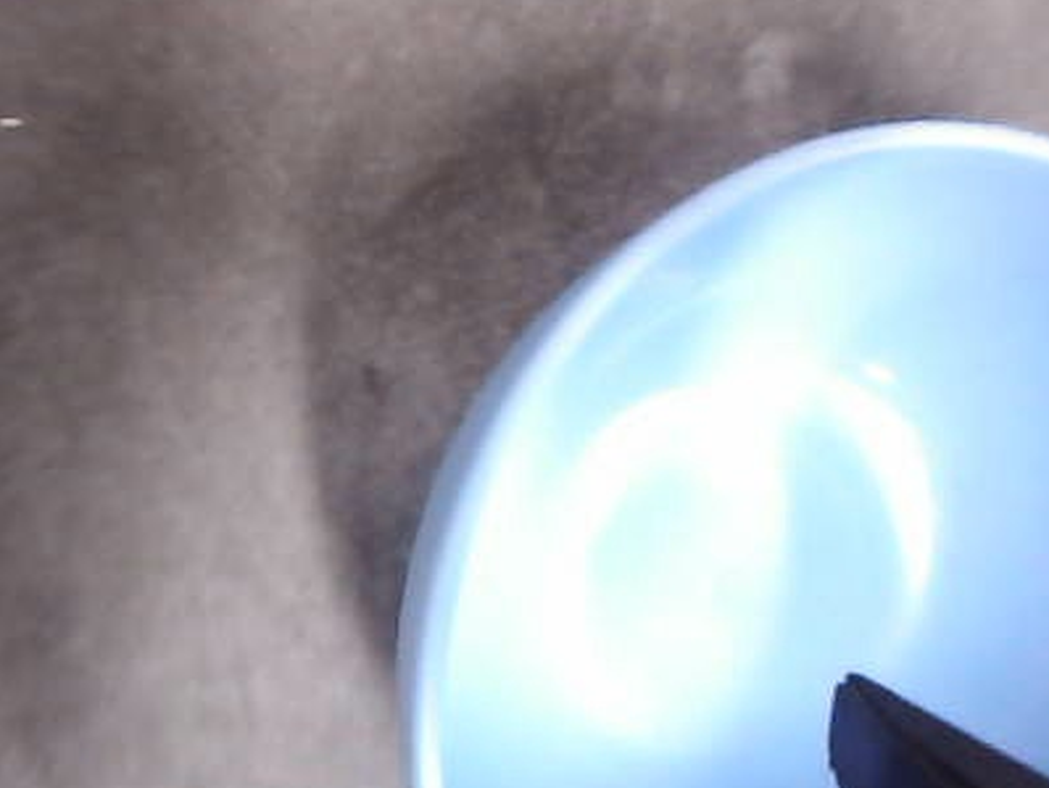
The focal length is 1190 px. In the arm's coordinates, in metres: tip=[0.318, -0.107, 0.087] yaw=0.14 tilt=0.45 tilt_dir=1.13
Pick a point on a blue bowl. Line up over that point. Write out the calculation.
Blue bowl: pixel (876, 415)
Going straight down, the gripper lands at: (297, 629)
Gap right in the picture: about 0.094 m
Gap up in the picture: about 0.032 m
Picture right, in the arm's axes = (cos(yaw), sin(yaw)) = (cos(0.14), sin(0.14)) = (0.990, 0.140)
Picture up, in the arm's axes = (-sin(yaw), cos(yaw)) = (-0.140, 0.990)
Move = gap right * picture right + gap up * picture up = 0.094 * (0.990, 0.140) + 0.032 * (-0.140, 0.990) = (0.089, 0.045) m
New position = tip + move = (0.318, -0.107) + (0.089, 0.045) = (0.407, -0.062) m
Distance to move = sqrt(0.089^2 + 0.045^2) = 0.100 m
Lined up to begin with (within 0.02 m)? 0.100 >= 0.02, so no
